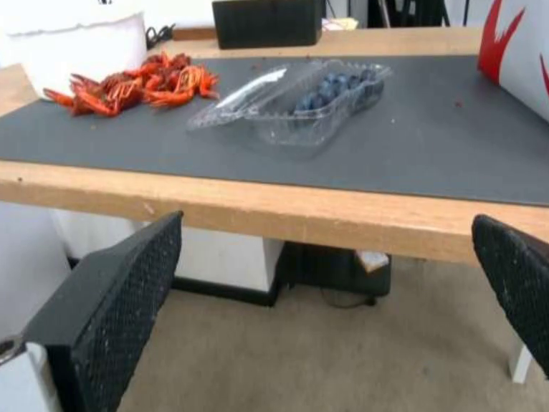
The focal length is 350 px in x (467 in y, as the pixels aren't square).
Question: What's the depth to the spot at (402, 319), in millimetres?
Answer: 1198 mm

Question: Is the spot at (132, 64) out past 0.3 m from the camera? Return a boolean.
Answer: true

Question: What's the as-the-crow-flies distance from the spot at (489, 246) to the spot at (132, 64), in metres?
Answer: 0.65 m

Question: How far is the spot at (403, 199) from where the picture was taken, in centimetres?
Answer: 28 cm

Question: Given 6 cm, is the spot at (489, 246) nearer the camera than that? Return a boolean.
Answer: false

